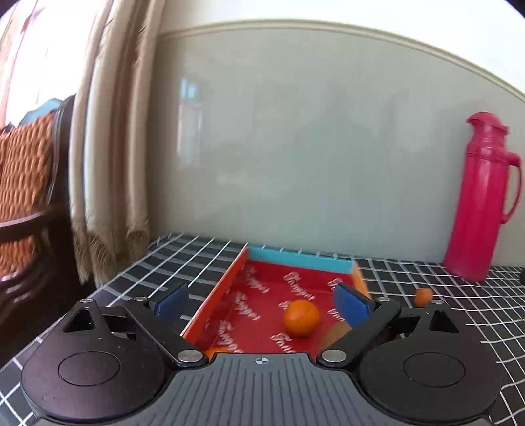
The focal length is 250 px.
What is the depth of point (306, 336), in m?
0.262
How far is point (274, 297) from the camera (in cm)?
34.4
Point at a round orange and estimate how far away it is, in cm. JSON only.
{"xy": [301, 314], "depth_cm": 25.6}
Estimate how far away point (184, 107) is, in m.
0.542
